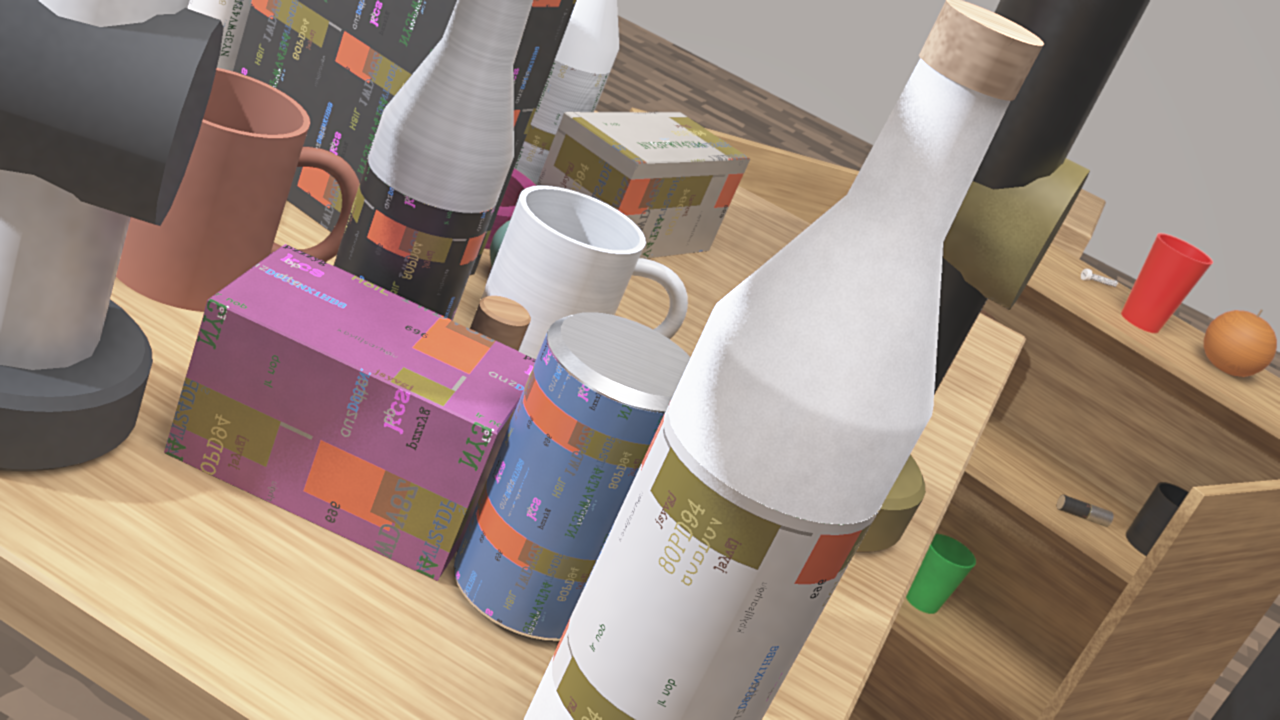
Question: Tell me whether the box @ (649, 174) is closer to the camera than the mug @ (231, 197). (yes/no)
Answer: No

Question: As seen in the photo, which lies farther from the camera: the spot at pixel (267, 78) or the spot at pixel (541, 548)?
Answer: The spot at pixel (267, 78), I'd say.

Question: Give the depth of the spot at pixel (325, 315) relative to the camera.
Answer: Approximately 59.3cm.

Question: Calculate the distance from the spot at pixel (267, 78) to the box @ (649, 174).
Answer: Best guess: 24.0cm.

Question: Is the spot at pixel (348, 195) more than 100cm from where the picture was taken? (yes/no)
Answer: No

